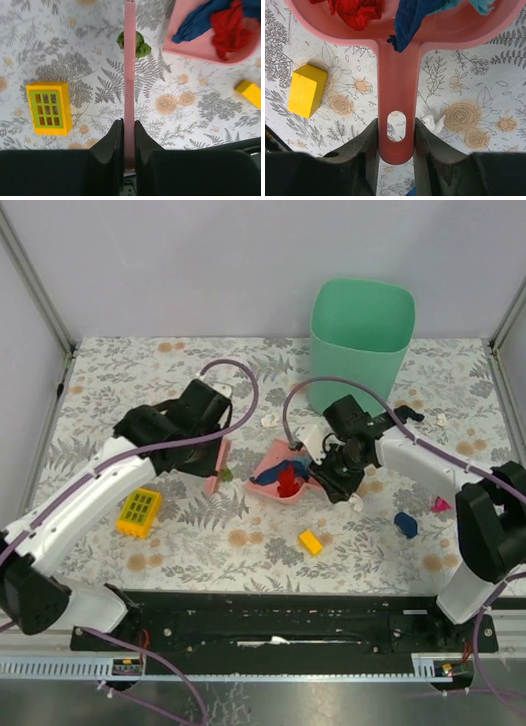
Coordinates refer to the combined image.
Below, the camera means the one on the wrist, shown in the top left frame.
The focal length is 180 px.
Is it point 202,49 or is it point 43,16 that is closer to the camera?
point 202,49

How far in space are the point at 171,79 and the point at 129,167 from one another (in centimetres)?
24.4

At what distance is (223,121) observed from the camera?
34.4 cm

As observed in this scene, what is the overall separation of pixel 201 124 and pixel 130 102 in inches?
10.81

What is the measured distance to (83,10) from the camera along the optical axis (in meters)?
0.299

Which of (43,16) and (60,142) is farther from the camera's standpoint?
(60,142)

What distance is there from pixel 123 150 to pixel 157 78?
235 mm

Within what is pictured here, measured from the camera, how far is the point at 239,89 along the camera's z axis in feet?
1.023

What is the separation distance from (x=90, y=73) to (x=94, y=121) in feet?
0.325

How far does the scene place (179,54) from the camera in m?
0.281

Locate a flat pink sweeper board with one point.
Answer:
[130, 61]

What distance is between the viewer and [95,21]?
0.303m

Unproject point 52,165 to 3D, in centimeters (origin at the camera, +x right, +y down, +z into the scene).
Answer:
(-1.4, 1.2, 3.2)

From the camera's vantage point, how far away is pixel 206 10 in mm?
247

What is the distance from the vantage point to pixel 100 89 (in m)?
0.337

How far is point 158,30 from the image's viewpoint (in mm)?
302

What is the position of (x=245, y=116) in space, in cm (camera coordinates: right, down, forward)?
(22.6, 3.6, 33.9)
